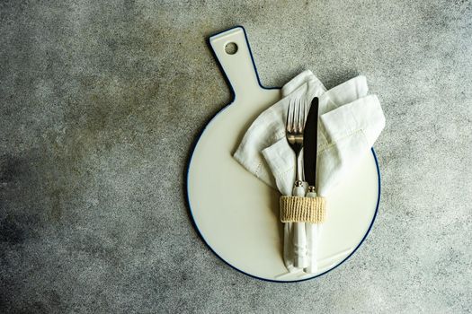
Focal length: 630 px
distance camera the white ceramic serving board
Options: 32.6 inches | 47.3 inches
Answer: 32.6 inches
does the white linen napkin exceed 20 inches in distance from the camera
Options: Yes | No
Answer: Yes
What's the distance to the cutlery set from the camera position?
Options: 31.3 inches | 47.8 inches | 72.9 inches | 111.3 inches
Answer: 31.3 inches
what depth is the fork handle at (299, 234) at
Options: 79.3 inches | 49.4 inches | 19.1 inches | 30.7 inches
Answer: 30.7 inches
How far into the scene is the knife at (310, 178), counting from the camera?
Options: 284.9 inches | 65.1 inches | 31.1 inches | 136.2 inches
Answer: 31.1 inches
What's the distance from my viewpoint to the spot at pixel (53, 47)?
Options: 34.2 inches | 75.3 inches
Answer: 34.2 inches
